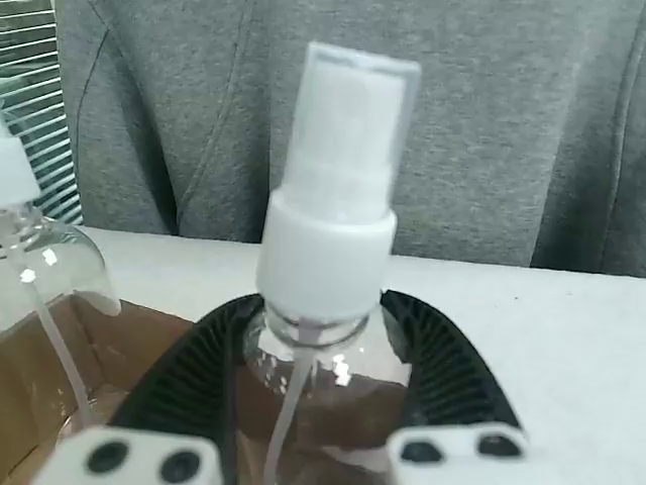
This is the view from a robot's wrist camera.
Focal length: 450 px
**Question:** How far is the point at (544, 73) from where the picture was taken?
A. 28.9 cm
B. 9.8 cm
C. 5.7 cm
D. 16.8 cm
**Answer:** A

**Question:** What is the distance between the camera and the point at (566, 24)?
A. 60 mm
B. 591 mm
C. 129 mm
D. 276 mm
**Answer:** D

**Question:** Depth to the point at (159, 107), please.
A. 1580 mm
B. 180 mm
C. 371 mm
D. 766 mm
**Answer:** C

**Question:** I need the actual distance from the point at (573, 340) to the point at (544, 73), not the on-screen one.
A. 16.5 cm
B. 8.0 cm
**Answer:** A

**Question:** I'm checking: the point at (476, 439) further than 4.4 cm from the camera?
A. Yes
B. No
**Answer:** A

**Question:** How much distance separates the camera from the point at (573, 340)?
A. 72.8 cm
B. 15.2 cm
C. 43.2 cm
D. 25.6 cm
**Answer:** D

